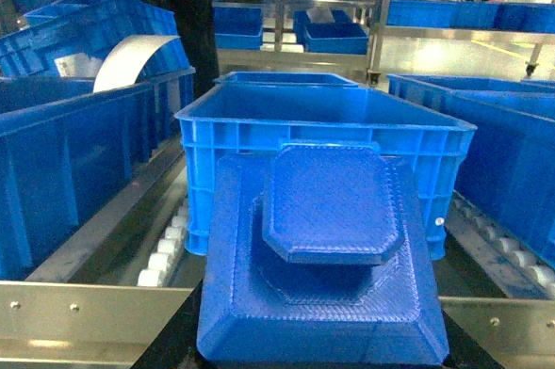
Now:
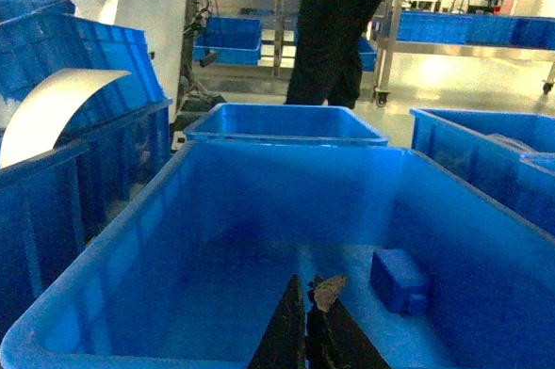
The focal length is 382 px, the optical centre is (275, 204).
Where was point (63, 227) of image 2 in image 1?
[138, 139]
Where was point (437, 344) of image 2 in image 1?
hidden
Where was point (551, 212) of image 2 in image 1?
hidden
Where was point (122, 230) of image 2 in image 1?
[200, 104]
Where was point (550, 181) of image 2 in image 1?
[460, 102]
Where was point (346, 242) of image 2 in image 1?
hidden
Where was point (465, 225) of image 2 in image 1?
[396, 121]
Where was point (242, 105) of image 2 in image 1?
[251, 73]
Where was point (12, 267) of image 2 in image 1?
[118, 152]
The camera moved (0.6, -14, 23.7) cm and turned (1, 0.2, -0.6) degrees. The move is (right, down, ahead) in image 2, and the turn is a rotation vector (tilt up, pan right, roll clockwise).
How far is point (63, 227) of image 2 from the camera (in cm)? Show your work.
In image 1: (138, 139)
Lens distortion: small
With the camera's turn undone = (138, 139) rotated by (-1, -0.2, 0.6) degrees = (138, 144)
Shift in y = 144 - 227 = -83 px
Pixels from centre = 144 - 204 = -60 px
Depth = (focal length · move down - pixels from centre · move ahead) / shift = (382 · (-14) - (-60) · 23.7) / (-83) = (-5348 - (-1422)) / (-83) = -3926 / (-83) = 47.3 cm
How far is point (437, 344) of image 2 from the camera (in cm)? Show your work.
In image 1: hidden, so can't triangulate
Depth by eye ≈ 38.5 cm
